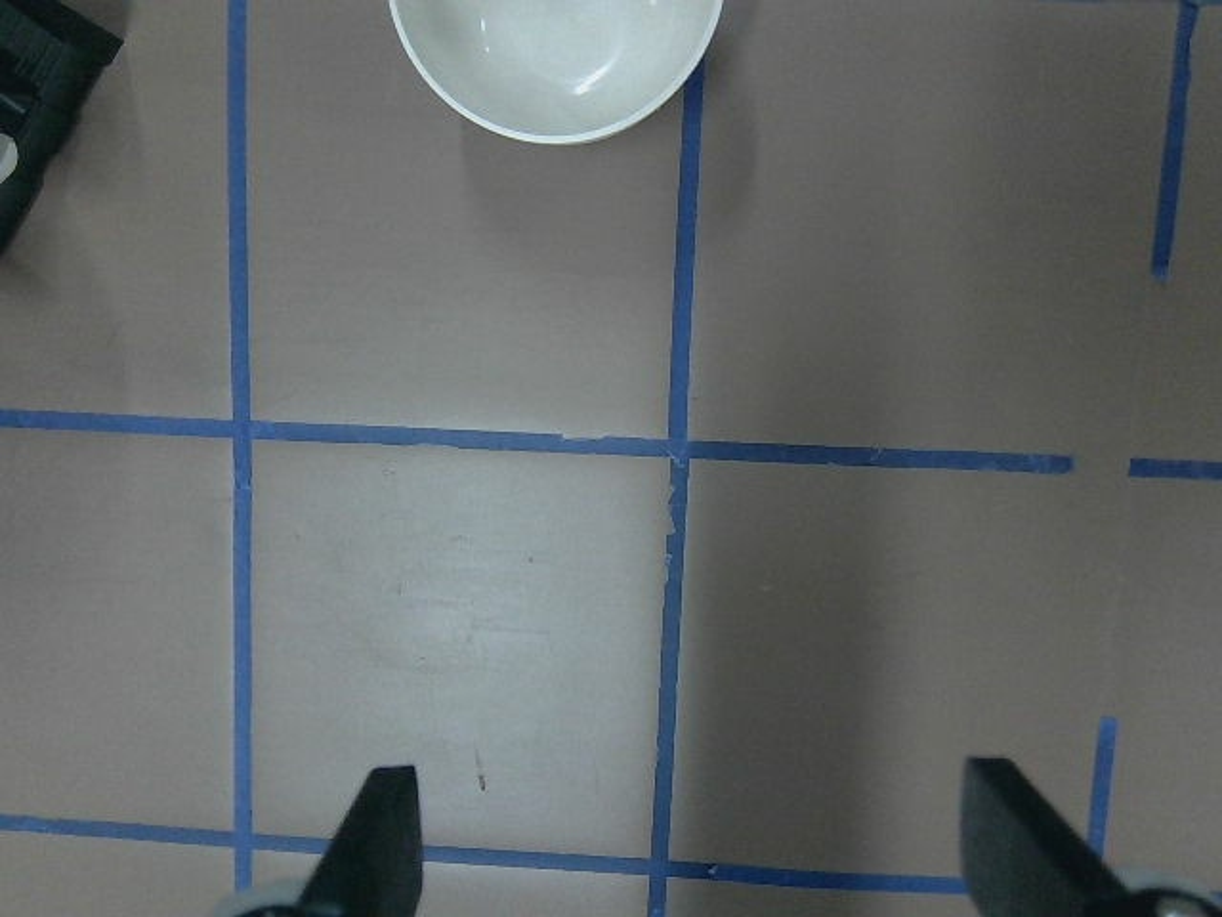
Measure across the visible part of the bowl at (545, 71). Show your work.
Actual size ≈ 12.8 cm
Edge pixels: (419, 71), (692, 71)
Apparent size = 692 - 419 = 273 px
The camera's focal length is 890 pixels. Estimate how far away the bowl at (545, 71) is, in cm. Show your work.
Depth = focal length × actual size / apparent size = 890 × 12.8 / 273 = 41.7 cm
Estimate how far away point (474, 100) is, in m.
0.427
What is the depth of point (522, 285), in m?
0.470
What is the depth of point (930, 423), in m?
0.471
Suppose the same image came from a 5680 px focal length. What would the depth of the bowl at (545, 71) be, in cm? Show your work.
Depth = focal length × actual size / apparent size = 5680 × 12.8 / 273 = 266.3 cm
